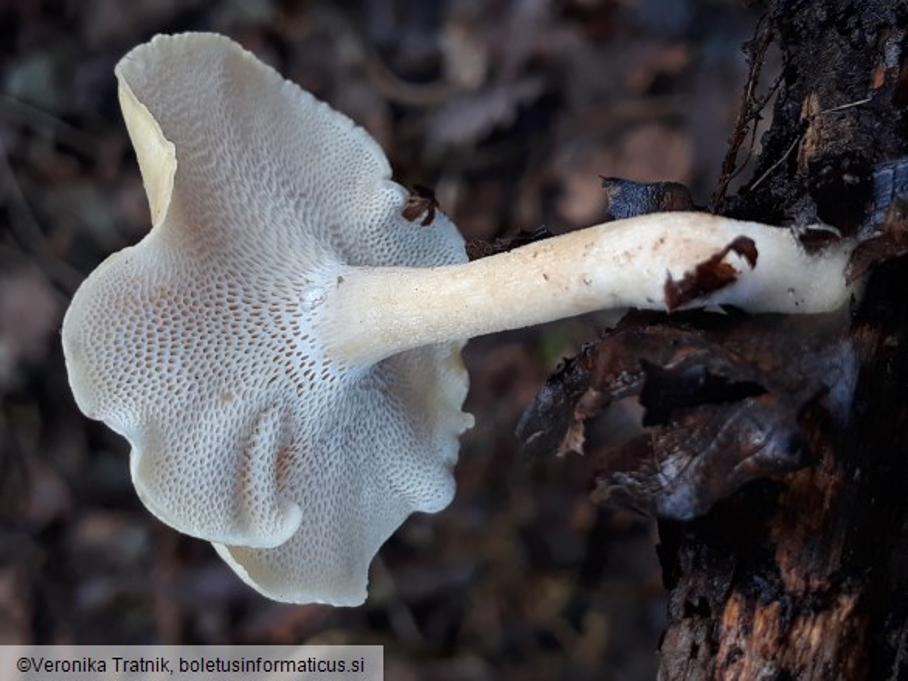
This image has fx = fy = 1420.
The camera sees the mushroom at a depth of 173 millimeters.
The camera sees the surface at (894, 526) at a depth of 151 millimeters.
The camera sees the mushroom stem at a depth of 154 millimeters.
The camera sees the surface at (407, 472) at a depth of 195 millimeters.
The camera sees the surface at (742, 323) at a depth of 150 millimeters.
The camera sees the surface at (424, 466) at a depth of 196 millimeters.
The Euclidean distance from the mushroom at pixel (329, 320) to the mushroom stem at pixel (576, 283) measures 34 millimeters.
